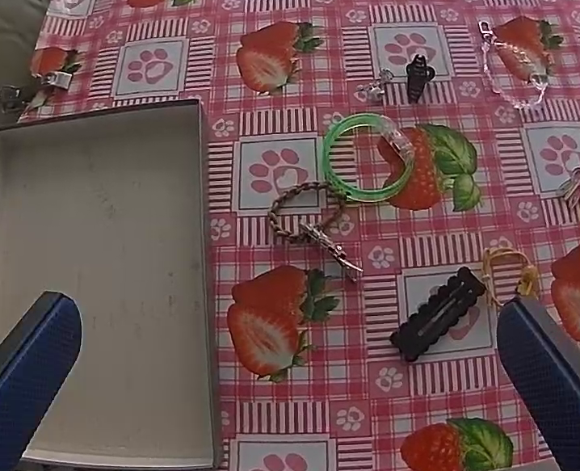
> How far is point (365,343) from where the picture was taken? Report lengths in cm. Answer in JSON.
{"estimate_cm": 36.7}
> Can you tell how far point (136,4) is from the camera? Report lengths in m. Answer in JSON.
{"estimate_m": 0.491}
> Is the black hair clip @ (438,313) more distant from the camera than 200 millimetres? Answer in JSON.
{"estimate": true}
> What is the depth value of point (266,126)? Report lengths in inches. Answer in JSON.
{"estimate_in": 16.9}
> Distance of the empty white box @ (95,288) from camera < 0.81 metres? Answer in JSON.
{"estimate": true}
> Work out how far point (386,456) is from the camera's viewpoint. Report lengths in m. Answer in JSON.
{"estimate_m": 0.338}
